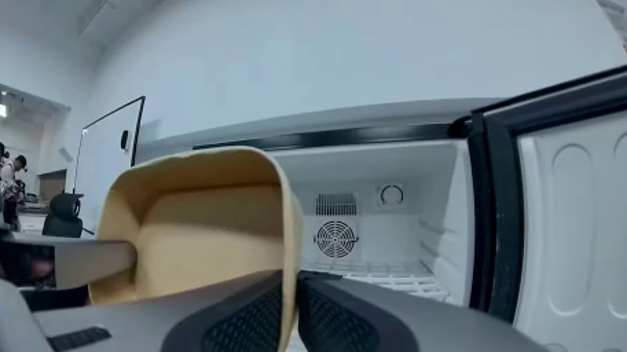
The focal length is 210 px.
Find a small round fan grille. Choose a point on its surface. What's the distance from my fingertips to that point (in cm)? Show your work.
Where the fingertips would meet: pixel (281, 267), depth ≈ 10.7 cm
Small round fan grille: pixel (334, 238), depth ≈ 43.9 cm
Forward = object depth − fingertip depth = 43.9 − 10.7 = 33.2 cm
Right of the fingertips ≈ 9.6 cm
Down from the fingertips ≈ 9.9 cm
Straight-line distance = √(forward² + right² + down²) = √(33.2² + 9.6² + 9.9²) = 36.0 cm
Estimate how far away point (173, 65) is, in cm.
123.9
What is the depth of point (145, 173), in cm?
14.4
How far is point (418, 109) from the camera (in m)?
0.703
